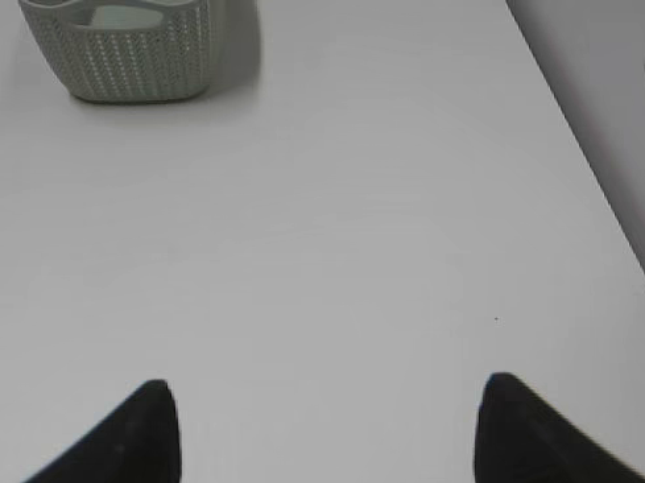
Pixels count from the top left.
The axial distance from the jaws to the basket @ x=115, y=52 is 41.5 cm.
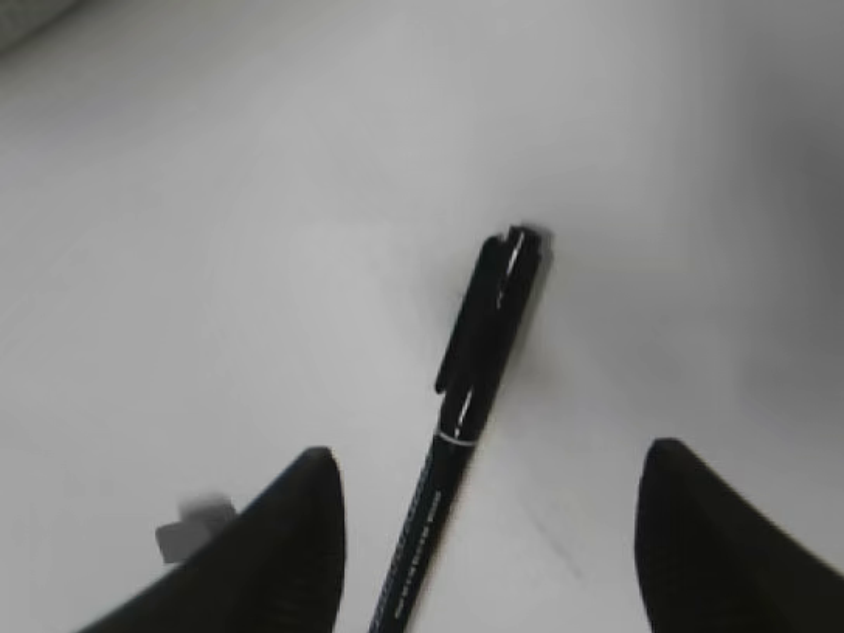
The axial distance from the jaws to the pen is 5.6 cm.
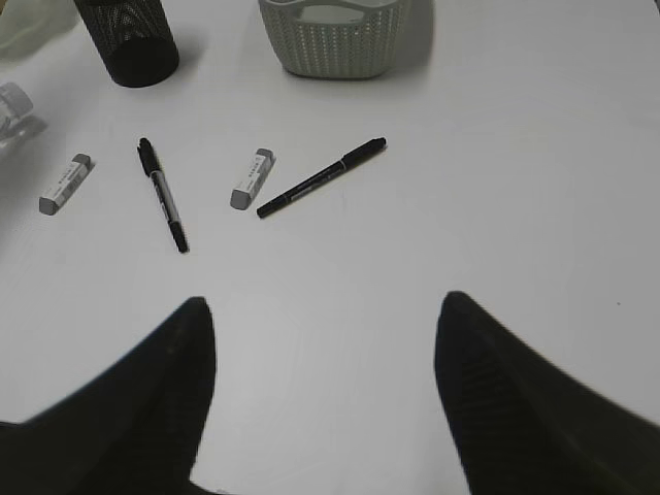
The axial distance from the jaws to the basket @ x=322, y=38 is 40.7 cm.
